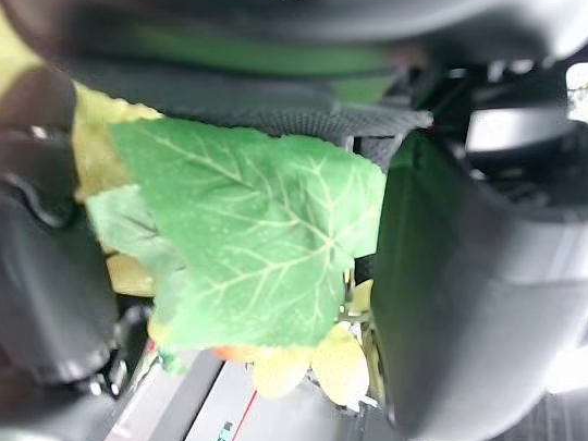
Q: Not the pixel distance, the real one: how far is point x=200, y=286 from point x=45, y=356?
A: 77 mm or so.
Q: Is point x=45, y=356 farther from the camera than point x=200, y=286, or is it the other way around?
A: Point x=45, y=356, it's more distant.
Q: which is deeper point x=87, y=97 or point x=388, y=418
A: The more distant is point x=87, y=97.
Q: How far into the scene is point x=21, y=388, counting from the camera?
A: 119 mm, roughly.
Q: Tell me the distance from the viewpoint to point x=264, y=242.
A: Its depth is about 83 mm.
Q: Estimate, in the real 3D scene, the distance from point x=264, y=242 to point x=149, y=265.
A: Just about 32 mm.
